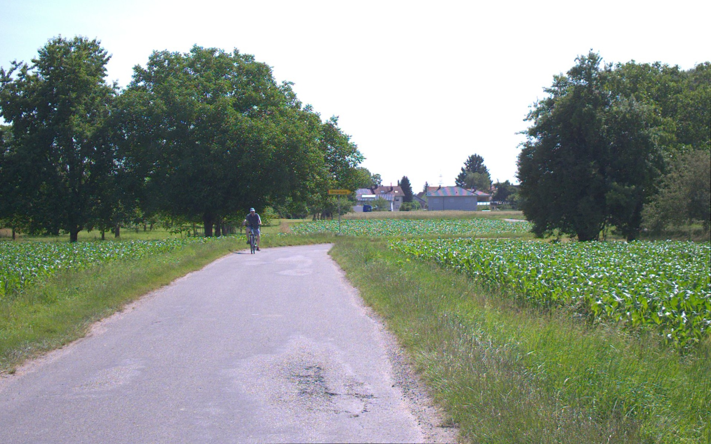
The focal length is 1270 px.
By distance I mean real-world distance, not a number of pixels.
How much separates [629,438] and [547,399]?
2.22 metres

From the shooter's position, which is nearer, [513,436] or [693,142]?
[513,436]

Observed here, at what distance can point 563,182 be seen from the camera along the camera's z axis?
6491 centimetres

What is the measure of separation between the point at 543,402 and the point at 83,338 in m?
8.61

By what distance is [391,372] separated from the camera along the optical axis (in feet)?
37.8

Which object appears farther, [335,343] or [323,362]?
[335,343]

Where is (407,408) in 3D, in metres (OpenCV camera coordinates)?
(0.41, 1.43, 9.54)

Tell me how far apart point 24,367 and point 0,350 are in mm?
564

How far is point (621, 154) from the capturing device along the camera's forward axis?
215 ft

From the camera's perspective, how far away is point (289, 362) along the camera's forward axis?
12205 millimetres

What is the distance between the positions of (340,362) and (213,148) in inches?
2559

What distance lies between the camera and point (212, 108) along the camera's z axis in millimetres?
75975

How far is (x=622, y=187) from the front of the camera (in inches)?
2529

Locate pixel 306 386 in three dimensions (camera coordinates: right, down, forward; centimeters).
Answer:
(-39, 140, 1057)

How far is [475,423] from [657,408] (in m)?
1.25

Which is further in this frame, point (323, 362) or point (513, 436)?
point (323, 362)

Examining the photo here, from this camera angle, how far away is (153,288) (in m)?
22.4

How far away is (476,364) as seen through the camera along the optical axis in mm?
9974

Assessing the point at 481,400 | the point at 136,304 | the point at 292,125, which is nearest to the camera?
the point at 481,400

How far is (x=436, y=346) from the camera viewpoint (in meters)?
12.2

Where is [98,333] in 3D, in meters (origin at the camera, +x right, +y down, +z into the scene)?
(-3.22, 1.45, 16.02)

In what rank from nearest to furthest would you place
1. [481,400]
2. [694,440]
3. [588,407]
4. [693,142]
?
[694,440], [588,407], [481,400], [693,142]

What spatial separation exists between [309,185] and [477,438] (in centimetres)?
7029
